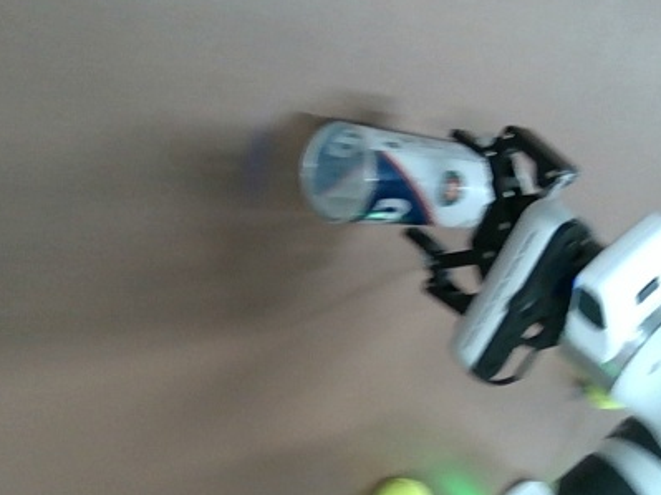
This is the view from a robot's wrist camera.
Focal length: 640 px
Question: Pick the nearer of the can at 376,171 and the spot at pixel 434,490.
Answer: The can at 376,171

